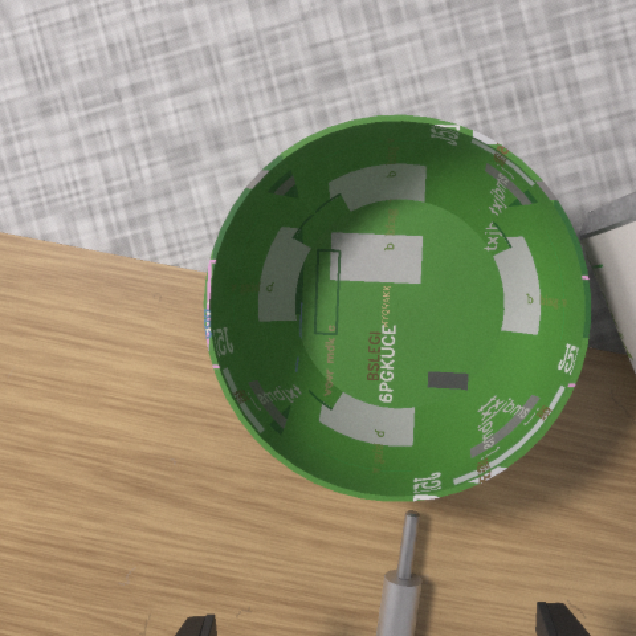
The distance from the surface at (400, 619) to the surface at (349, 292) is 3.4in.
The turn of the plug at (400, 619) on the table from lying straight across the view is 82 deg.
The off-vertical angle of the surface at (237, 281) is 17 deg.
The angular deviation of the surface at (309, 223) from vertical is 39 deg.
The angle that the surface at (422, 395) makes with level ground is 0 deg.
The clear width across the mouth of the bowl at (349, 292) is 3.1in.
